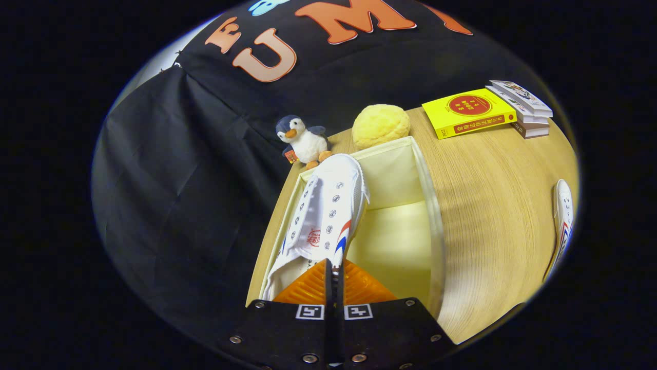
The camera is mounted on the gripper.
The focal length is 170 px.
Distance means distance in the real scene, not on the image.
The spot at 272,111 from the spot at 461,162, distance? Round it.
=> approximately 84 cm
Give a pixel on a round yellow plush, and its distance along the optical axis in cm.
=> 381,126, 36 cm
Give me the range from the camera to the penguin plush. Round it.
=> approximately 52 cm
